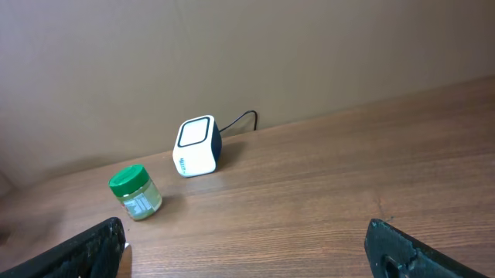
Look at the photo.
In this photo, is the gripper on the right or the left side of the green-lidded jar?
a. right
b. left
a
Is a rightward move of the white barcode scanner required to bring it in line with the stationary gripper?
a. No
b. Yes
b
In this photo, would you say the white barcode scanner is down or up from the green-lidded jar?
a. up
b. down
a
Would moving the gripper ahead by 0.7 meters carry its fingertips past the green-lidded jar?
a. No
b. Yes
b
